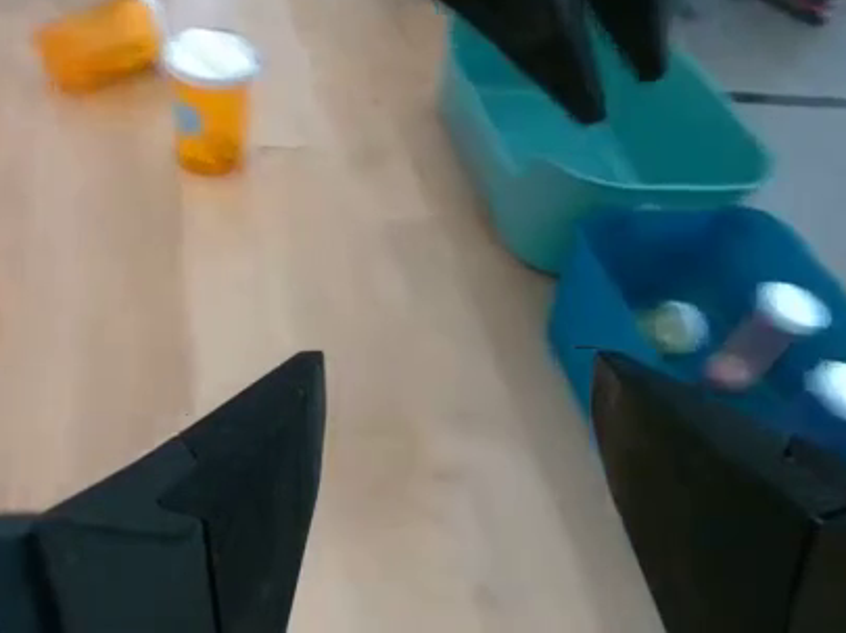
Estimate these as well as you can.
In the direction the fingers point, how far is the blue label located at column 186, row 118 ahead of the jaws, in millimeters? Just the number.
258
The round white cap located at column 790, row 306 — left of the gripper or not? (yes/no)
no
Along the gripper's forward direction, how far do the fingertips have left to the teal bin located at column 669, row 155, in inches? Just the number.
12.8
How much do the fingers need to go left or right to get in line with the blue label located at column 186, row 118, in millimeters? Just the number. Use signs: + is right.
-117
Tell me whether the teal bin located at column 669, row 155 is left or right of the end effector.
right
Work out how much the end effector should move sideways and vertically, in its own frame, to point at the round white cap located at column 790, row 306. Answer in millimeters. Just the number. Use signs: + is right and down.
(170, 70)
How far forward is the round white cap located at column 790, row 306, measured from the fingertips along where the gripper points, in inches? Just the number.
7.1
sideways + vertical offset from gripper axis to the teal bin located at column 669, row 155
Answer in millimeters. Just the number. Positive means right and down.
(165, 31)
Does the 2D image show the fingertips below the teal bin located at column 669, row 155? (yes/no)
yes
